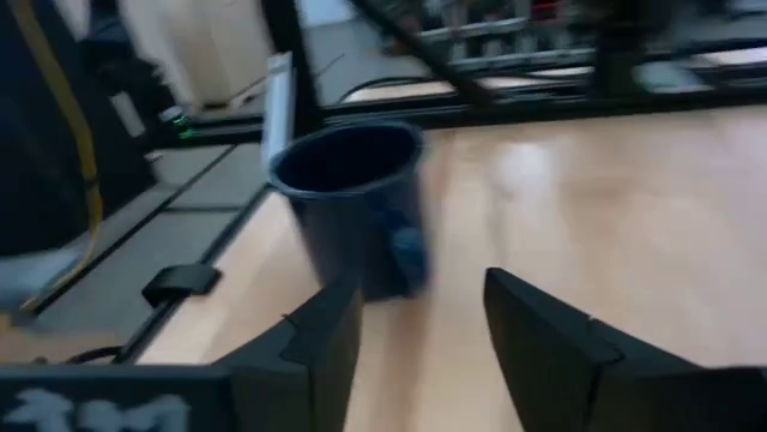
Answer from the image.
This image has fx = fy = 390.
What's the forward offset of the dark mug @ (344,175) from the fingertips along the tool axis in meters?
Something like 0.176 m.
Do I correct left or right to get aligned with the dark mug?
Easy: left.
